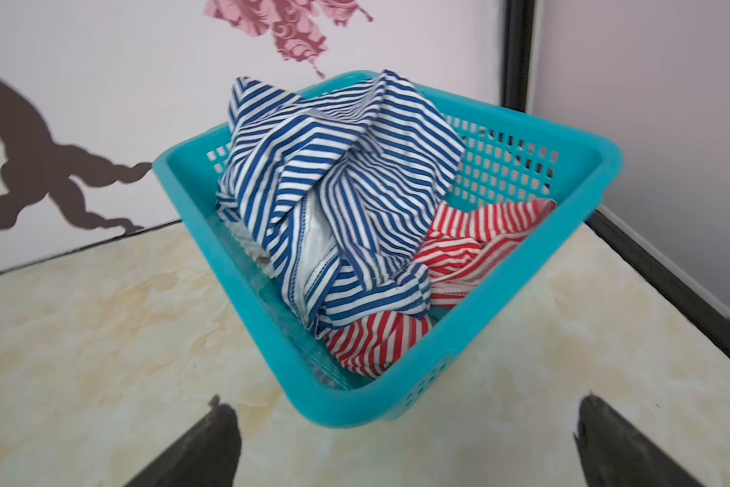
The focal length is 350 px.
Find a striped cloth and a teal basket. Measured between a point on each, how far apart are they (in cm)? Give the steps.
Striped cloth: pixel (340, 169), depth: about 30.7 cm
Teal basket: pixel (530, 158), depth: about 30.3 cm
Offset across the image: about 16.6 cm
Depth offset = 30.7 - 30.3 = 0.4 cm
Total distance = sqrt(offset across the image^2 + depth offset^2) = sqrt(16.6^2 + 0.4^2) = 16.6 cm
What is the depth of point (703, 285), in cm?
31.7
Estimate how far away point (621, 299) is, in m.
0.278
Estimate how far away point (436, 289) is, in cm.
28.9
